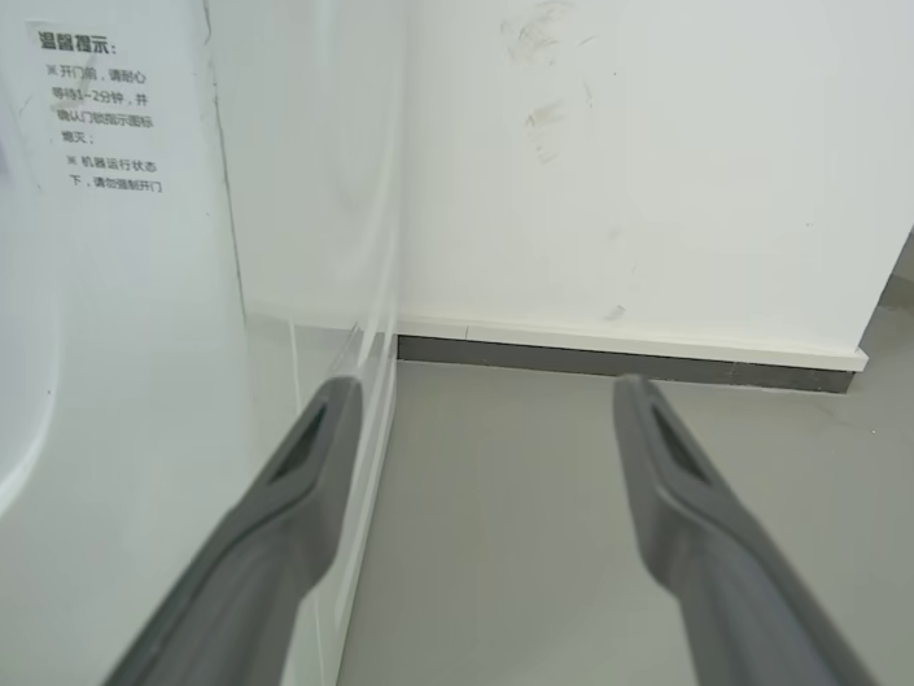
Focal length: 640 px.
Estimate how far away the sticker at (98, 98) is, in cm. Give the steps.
Real span ≈ 5.0 cm
Edge pixels: (81, 27), (122, 195)
Apparent span = √((122 − 81)² + (195 − 27)²) = 173 px
Depth = focal length × real span ÷ apparent span = 640 × 5.0 ÷ 173 = 18.5 cm
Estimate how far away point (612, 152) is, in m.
0.814
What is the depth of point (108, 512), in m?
0.296
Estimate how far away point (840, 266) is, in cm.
88.9
